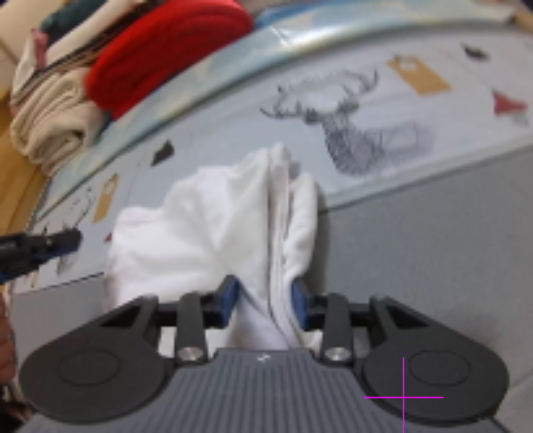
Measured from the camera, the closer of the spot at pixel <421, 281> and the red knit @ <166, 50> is the spot at pixel <421, 281>.
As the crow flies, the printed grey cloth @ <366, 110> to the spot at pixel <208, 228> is 25.3 cm.
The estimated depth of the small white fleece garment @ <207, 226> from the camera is 19.5 cm.
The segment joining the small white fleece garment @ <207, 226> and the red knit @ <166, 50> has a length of 68.7 cm.
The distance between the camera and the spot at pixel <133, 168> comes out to 47.6 cm.
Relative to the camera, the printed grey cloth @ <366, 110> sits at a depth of 28.6 cm.
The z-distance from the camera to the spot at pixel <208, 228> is 19.3 cm.
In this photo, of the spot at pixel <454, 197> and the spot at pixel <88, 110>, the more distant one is the spot at pixel <88, 110>.
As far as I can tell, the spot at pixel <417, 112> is 25.0 cm from the camera.
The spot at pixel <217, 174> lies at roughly 21.8 cm from the camera.
